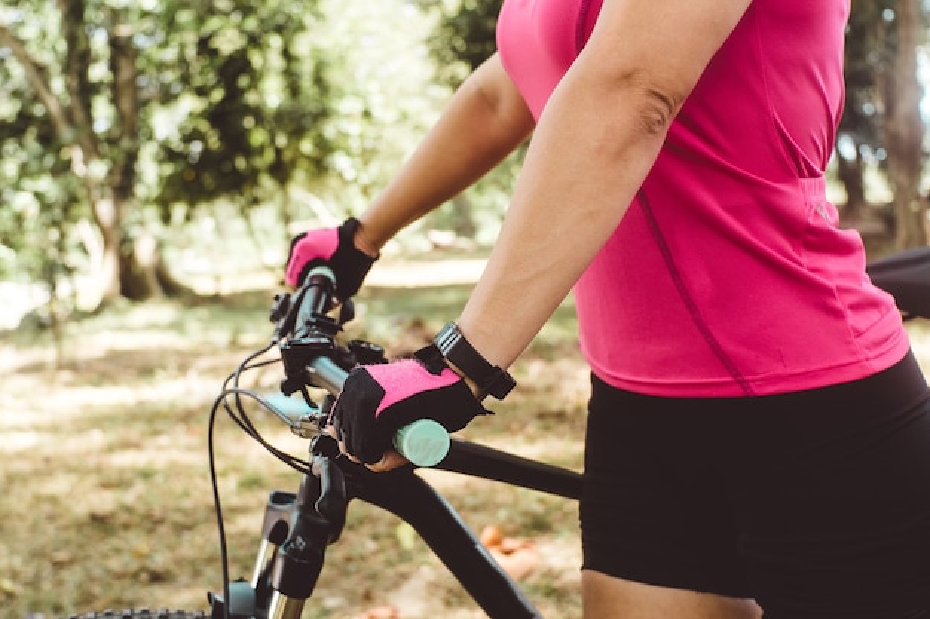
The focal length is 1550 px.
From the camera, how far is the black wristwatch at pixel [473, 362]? It's 1.145 metres away.
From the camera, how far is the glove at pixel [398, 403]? It's 1.117 metres away.
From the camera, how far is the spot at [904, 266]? It's 1.616 metres away.
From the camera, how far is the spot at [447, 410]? It's 1.141 metres away.
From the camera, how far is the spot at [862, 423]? It's 1.271 metres away.
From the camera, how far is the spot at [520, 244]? It's 1.145 metres away.
